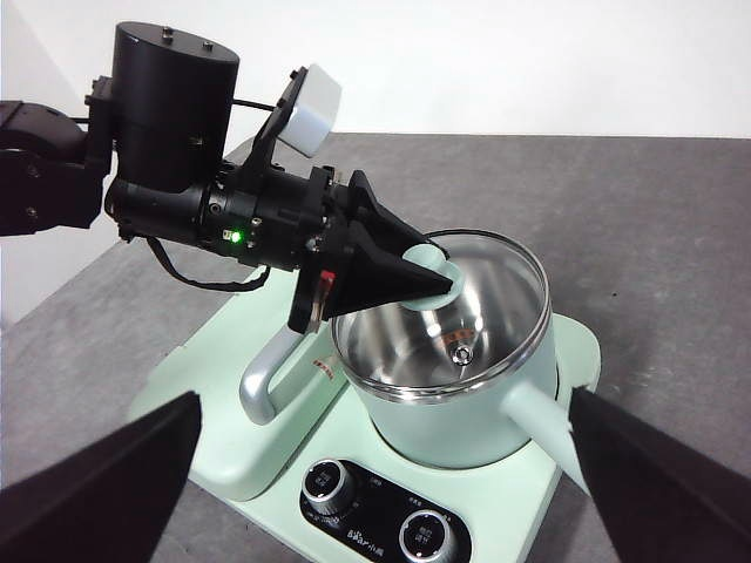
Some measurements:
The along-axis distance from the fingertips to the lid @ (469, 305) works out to 25.6 centimetres.
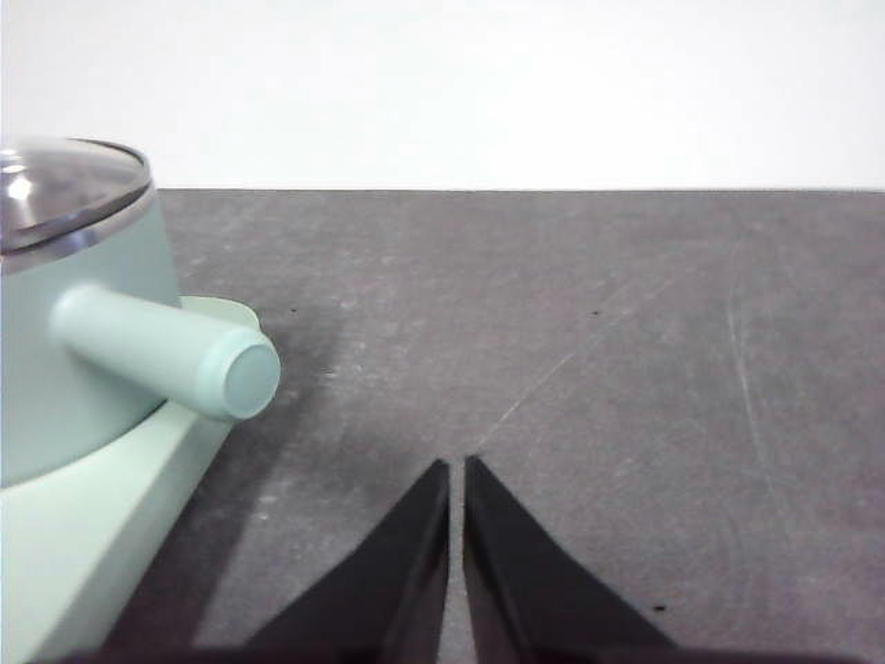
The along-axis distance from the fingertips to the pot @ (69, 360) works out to 10.7 centimetres.
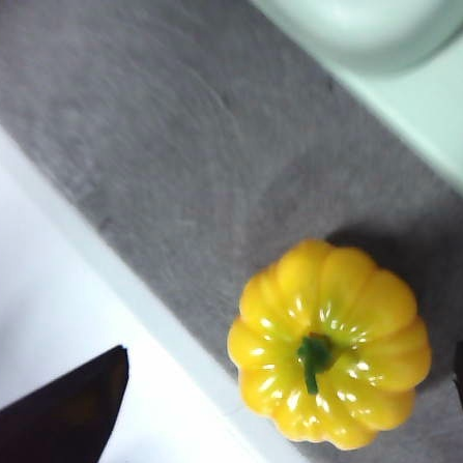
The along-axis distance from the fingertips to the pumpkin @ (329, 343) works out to 4.8 centimetres.
